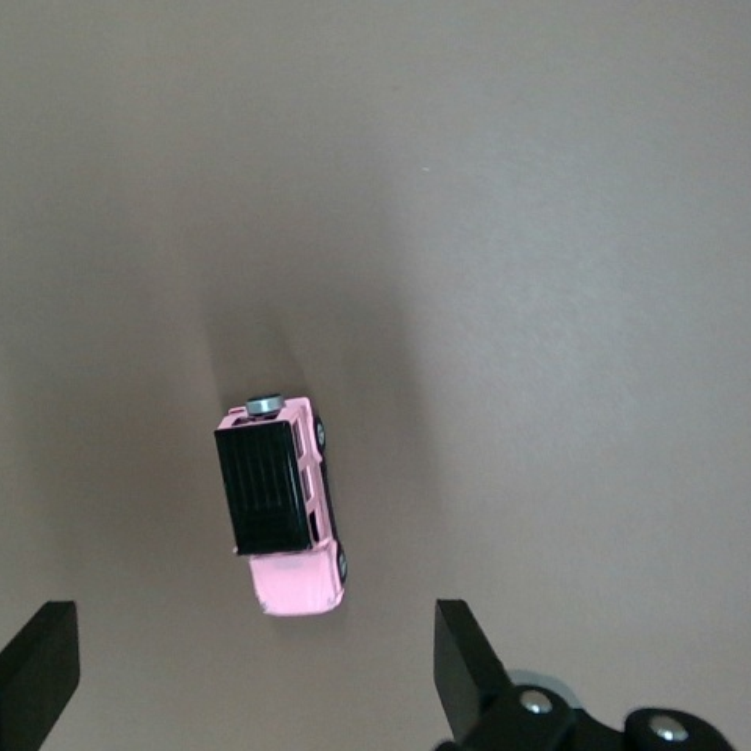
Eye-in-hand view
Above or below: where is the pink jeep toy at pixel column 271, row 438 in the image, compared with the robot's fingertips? Above.
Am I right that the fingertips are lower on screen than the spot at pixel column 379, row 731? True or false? False.
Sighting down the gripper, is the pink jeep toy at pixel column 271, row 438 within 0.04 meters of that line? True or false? True.
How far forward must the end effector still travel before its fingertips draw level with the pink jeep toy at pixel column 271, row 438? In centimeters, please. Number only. 15.1
